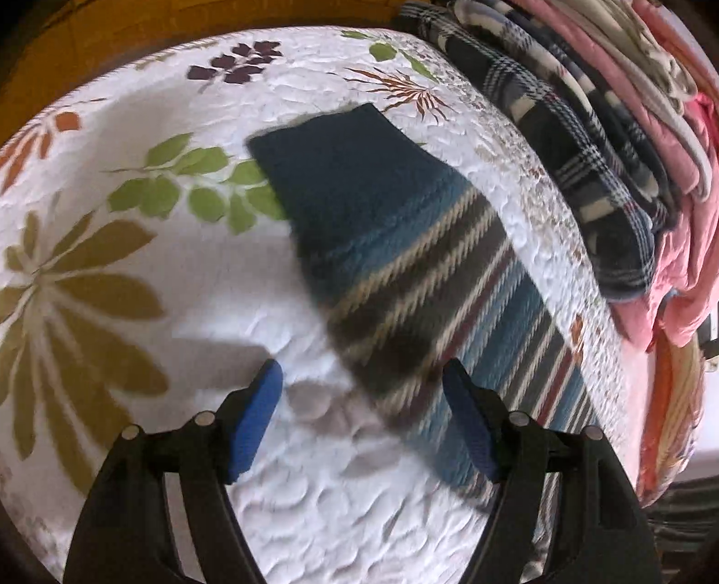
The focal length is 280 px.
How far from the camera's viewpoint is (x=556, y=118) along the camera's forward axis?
21.9cm

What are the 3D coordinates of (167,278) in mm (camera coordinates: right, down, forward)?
(-88, -6, 107)

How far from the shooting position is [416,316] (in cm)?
15.5

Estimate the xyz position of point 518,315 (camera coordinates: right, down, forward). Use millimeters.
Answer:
(122, 18, 191)

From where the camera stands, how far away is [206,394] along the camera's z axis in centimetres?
10.3

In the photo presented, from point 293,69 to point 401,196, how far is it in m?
0.148

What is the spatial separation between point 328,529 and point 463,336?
0.451 feet

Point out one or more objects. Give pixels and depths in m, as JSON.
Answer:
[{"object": "quilt", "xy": [179, 314], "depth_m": 0.106}, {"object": "sleeve", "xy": [408, 250], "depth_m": 0.162}]

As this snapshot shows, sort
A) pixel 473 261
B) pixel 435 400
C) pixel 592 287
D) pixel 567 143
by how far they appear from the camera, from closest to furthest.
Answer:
pixel 435 400
pixel 473 261
pixel 567 143
pixel 592 287

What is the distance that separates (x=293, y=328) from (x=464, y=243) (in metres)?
0.128

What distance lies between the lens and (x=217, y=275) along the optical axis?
11.8cm

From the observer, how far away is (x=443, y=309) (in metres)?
0.163

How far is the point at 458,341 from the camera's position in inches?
6.40

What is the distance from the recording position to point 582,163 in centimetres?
21.7

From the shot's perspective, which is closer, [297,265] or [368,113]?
[297,265]

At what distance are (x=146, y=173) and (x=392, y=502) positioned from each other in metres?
0.224

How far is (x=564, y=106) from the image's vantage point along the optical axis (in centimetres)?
20.5
